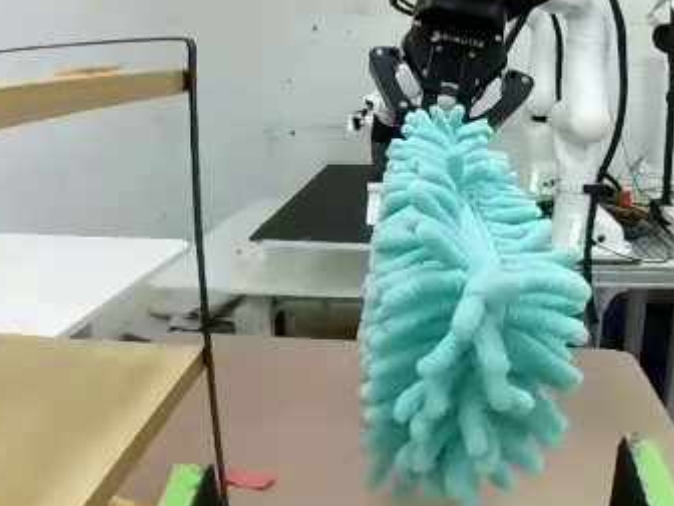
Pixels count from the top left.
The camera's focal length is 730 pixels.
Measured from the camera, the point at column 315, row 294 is 176 centimeters away.
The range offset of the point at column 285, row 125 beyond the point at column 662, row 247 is 156 centimeters.
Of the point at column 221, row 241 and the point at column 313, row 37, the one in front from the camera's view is the point at column 221, row 241.
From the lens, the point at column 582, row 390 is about 74 centimeters away.
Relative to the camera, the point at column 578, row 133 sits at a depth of 160 centimeters.
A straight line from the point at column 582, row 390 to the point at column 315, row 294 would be 106 centimeters long.
